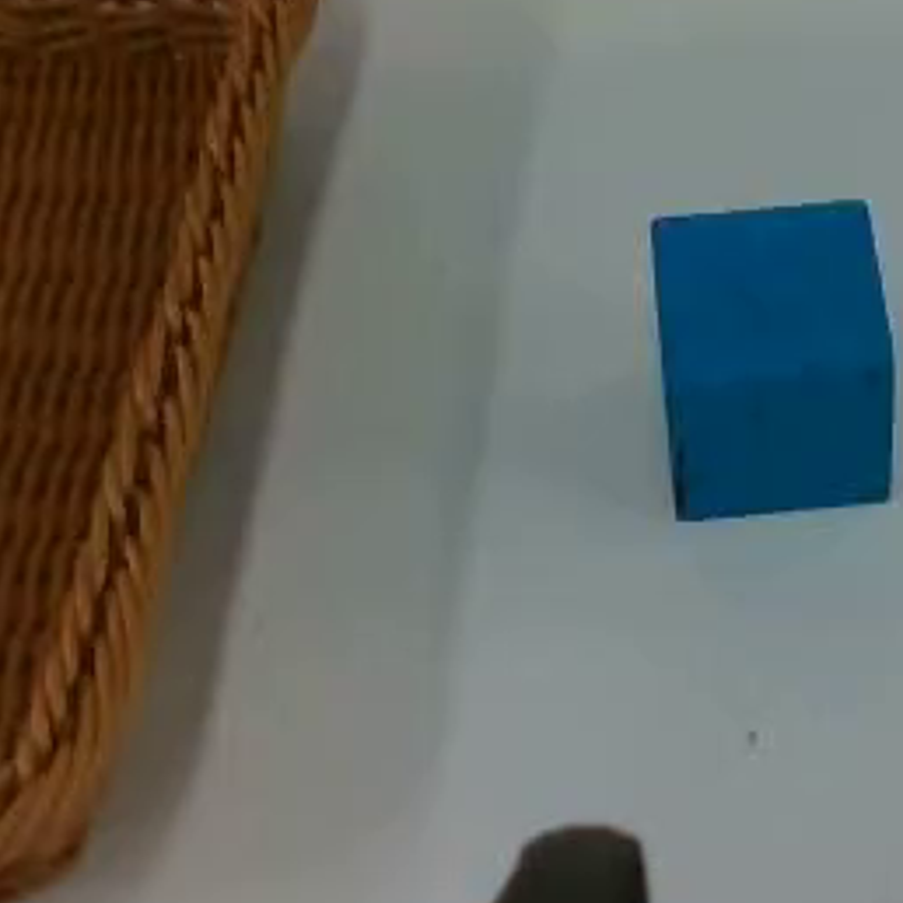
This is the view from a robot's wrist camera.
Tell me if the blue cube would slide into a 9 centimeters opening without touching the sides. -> yes
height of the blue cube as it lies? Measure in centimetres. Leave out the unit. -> 5
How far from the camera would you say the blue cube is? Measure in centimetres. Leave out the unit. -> 45
